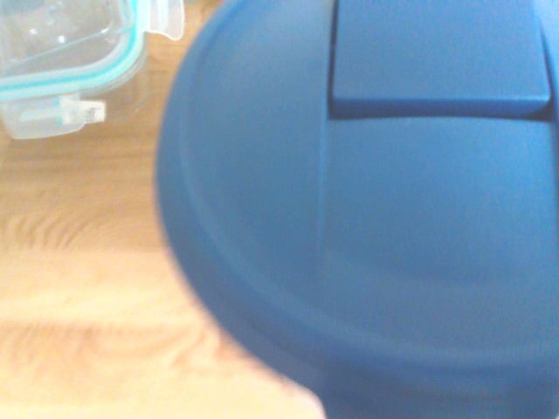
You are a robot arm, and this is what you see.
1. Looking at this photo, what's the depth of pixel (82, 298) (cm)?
~33.1 cm.
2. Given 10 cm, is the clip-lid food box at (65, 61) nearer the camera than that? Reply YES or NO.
NO.
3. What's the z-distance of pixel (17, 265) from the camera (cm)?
~34.3 cm.
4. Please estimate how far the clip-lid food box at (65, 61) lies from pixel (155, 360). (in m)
~0.194 m.
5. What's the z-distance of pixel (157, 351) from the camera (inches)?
~12.4 in.
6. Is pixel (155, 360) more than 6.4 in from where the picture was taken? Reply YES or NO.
YES.
